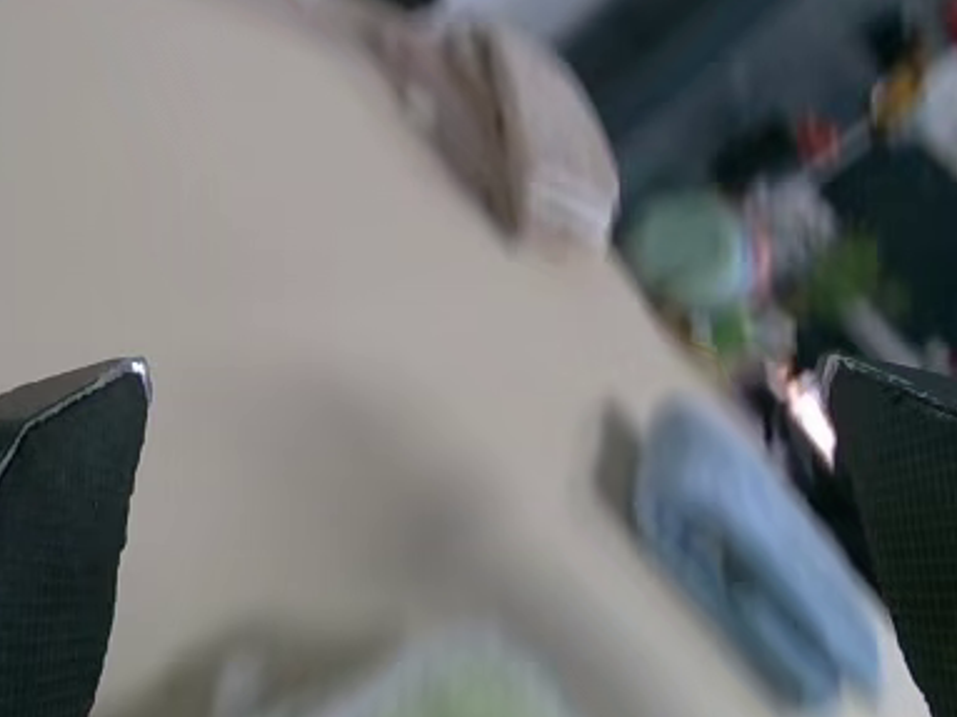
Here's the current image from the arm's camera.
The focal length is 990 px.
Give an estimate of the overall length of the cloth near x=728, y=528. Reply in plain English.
I'd guess 6.1 in.

